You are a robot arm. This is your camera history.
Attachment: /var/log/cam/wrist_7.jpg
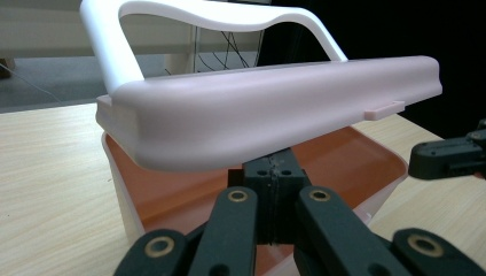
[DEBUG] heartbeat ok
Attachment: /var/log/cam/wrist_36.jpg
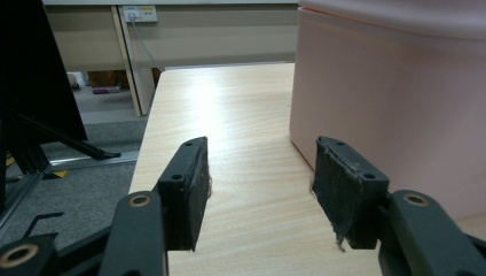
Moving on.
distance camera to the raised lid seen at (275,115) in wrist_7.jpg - 9.1 cm.
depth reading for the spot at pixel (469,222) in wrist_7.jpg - 35.8 cm.
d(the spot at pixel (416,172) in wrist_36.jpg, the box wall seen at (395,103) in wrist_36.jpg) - 4.1 cm.
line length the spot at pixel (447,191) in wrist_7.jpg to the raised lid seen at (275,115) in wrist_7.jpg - 46.3 cm.
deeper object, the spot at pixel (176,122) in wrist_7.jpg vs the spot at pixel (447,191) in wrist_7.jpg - The spot at pixel (447,191) in wrist_7.jpg.
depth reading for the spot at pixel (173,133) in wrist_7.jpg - 7.6 cm.
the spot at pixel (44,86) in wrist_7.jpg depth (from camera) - 165.1 cm.
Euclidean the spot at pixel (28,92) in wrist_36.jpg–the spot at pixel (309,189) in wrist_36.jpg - 128.3 cm.
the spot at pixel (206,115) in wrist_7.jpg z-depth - 7.7 cm.
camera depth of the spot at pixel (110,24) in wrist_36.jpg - 140.0 cm.
